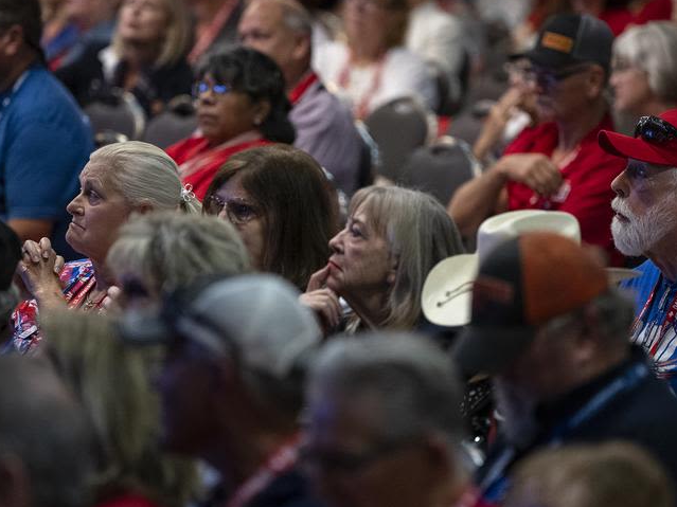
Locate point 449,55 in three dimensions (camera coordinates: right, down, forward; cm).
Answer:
(56, -100, 1834)

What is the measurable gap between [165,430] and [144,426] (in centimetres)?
35

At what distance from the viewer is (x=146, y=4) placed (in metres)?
16.0

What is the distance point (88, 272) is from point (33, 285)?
21 cm

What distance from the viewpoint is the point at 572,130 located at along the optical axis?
12.5m

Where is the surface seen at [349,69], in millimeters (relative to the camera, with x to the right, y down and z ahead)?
(49, -856, 16810)

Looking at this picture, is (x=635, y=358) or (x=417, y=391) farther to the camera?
(x=635, y=358)

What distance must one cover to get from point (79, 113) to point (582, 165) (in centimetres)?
175

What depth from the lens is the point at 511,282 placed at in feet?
19.8

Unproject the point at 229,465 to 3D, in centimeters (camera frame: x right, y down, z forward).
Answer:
(-17, 33, 565)

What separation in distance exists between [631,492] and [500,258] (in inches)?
52.8

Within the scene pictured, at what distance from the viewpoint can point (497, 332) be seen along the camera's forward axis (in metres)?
6.02

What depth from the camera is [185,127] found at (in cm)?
1378

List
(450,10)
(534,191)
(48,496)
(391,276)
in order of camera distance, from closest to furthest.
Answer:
(48,496)
(391,276)
(534,191)
(450,10)

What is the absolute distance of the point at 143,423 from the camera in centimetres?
595

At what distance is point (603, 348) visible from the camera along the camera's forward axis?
240 inches

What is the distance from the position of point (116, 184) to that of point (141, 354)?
3.25 metres

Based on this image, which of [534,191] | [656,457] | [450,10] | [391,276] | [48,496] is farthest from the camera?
[450,10]

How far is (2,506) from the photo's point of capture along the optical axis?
16.1 feet

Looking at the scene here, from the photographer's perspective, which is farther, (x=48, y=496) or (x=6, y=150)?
(x=6, y=150)

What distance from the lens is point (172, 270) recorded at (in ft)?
21.9

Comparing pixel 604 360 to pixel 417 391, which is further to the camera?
pixel 604 360

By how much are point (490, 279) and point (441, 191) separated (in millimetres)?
6677
